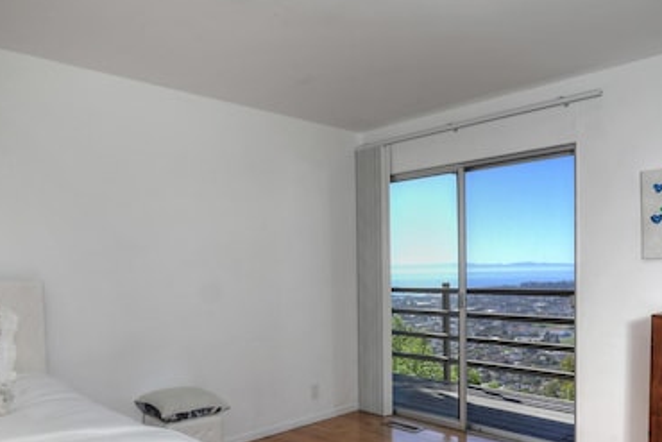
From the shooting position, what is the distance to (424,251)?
14.9 feet

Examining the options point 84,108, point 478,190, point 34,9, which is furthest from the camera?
point 478,190

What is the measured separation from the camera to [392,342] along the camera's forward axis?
4612 mm

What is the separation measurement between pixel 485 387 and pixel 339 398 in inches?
53.5

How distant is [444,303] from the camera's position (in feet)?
15.0

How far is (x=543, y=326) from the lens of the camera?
4123mm

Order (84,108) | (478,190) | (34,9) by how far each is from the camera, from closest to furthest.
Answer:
1. (34,9)
2. (84,108)
3. (478,190)

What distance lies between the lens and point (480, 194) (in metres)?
4.13

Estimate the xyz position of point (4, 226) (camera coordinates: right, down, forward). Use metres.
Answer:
(-1.79, 0.04, 2.86)

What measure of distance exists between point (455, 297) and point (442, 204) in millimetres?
799

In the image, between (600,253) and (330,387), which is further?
(330,387)

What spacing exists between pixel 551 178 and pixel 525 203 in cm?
27

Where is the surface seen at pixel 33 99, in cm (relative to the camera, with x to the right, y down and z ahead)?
(-168, -67, 302)

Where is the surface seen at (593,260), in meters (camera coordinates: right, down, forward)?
(1.71, 0.27, 3.37)

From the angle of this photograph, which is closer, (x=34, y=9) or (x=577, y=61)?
(x=34, y=9)

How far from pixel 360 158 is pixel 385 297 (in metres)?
1.27

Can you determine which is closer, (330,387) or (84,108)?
(84,108)

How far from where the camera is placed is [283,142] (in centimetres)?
426

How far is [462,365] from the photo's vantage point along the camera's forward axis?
3.95 m

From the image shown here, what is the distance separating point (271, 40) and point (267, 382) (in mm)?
2451

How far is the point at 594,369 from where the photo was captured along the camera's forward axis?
3.28 m

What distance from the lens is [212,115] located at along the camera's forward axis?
12.5 feet

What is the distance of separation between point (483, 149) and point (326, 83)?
131 centimetres
